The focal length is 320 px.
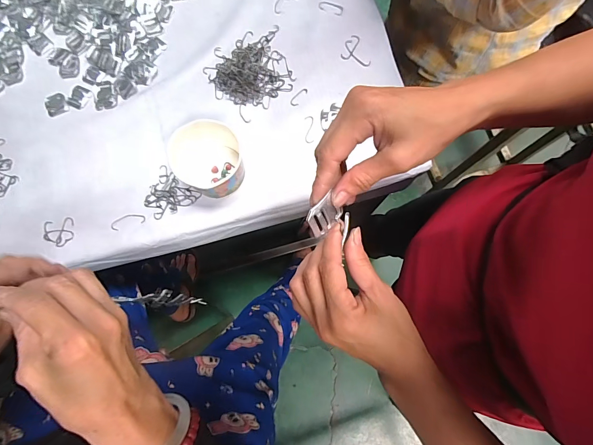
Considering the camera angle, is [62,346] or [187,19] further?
[187,19]

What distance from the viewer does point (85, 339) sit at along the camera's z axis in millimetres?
200

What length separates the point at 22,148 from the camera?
49.3 cm

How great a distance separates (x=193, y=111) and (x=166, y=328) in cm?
97.1

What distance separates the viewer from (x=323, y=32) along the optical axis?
1.724 feet

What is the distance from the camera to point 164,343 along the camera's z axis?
3.911 feet

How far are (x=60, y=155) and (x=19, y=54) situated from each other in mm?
202

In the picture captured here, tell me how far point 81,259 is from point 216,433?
1.009 feet

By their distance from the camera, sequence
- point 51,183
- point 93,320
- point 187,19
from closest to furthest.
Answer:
point 93,320, point 51,183, point 187,19

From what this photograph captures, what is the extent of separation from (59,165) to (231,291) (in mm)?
826

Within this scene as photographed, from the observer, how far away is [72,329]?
0.659ft

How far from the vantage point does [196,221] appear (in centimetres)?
46.4

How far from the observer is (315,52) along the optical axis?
517 mm

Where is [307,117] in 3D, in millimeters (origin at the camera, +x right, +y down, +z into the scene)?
(17, -162, 497)

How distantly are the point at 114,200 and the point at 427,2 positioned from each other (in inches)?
23.09

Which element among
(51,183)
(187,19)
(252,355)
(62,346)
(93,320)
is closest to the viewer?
(62,346)

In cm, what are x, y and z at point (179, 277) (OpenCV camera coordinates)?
(-41.0, 19.2, 113.3)

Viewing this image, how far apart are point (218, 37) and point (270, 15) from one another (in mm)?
93

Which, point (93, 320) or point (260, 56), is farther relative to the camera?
point (260, 56)

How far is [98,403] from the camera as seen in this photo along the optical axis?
215mm

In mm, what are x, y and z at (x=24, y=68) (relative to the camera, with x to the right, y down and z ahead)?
(-443, -250, 524)

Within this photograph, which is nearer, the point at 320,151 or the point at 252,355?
the point at 320,151

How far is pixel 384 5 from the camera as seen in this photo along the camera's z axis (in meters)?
1.52
